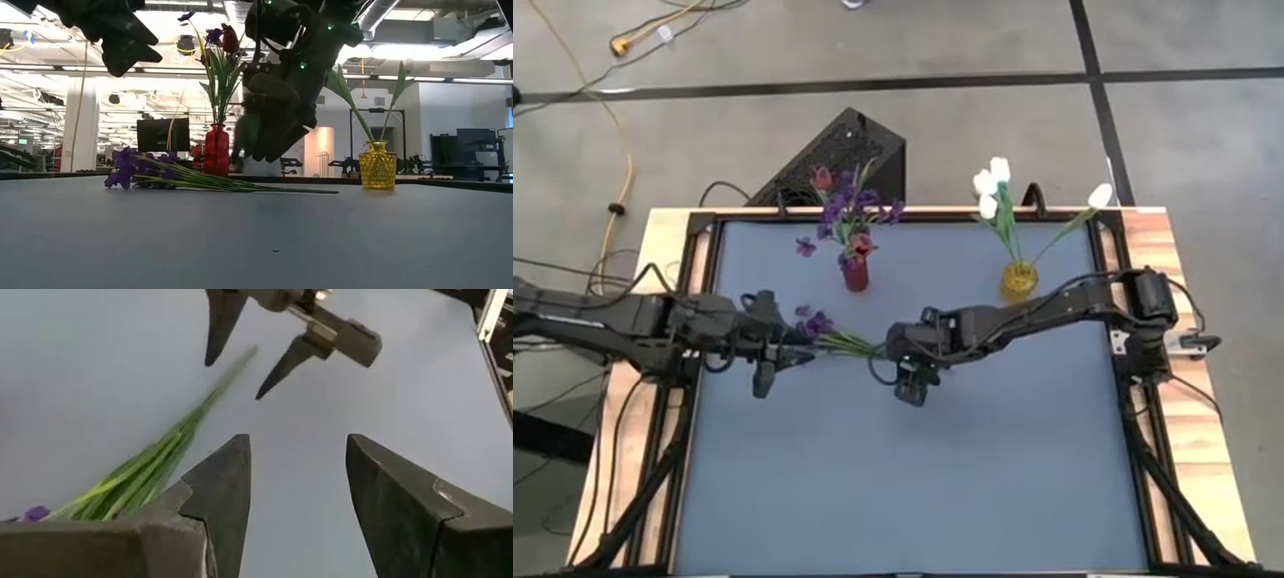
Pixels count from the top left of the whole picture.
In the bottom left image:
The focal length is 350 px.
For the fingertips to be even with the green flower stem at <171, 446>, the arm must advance 176 mm.
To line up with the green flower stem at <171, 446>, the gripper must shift left.
